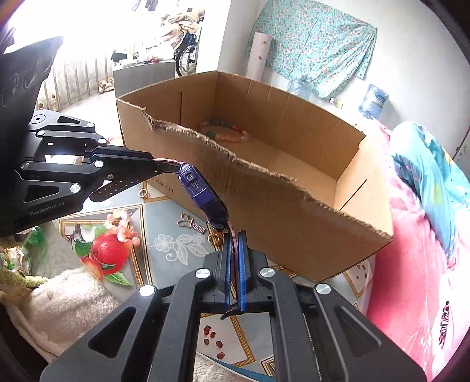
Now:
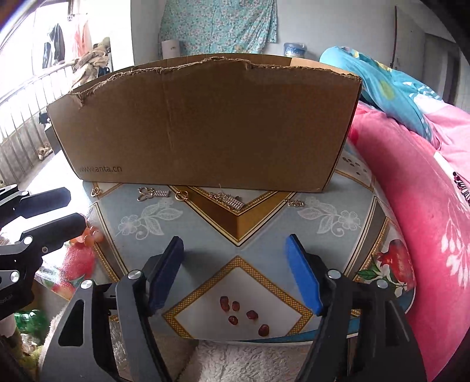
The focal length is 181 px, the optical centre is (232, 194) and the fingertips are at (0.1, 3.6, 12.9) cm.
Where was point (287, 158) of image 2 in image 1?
[302, 255]
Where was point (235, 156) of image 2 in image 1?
[266, 236]
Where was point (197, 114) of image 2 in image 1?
[250, 200]
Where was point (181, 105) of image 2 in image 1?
[240, 188]
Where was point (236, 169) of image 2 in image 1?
[263, 243]
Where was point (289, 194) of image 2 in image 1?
[292, 274]
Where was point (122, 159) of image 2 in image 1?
[176, 186]
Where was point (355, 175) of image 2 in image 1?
[353, 278]
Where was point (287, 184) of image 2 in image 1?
[294, 267]
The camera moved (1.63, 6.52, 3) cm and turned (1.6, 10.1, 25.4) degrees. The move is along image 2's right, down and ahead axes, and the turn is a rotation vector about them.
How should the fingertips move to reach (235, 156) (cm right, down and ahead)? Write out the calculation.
Match in image 1: (266, 236)
Lens distortion: small
Without the rotation = (266, 236) rotated by (-1.6, -10.1, -25.4) degrees = (250, 229)
Disparity in y = 229 - 156 = 73 px
Pixels from centre = 229 - 194 = 35 px
Depth = (focal length × move down - pixels from centre × move ahead) / disparity = (181 × 6.52 - 35 × 3) / 73 = (1180.12 - 105) / 73 = 1075.12 / 73 = 14.7 cm
Right of the camera = (x - centre x) × depth / focal length = (235 - 232) × 14.7 / 181 = 0.2 cm
Down from the camera = (y - centre y) × depth / focal length = (156 - 194) × 14.7 / 181 = -3.1 cm
Offset = (right, down, depth) - fingertips = (0.2, -3.1, 14.7) - (0.1, 3.6, 12.9) = (0.1, -6.7, 1.8) cm
Between the fingers? no
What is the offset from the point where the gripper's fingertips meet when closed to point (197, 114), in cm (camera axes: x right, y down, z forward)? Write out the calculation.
Match in image 1: (250, 200)
Lens distortion: too large to triangulate
Depth by eye ≈ 11.6 cm
Right of the camera ≈ -2.5 cm
Down from the camera ≈ -5.6 cm
Offset = (right, down, depth) - fingertips = (-2.5, -5.6, 11.6) - (0.1, 3.6, 12.9) = (-2.6, -9.2, -1.3) cm
Between the fingers? no
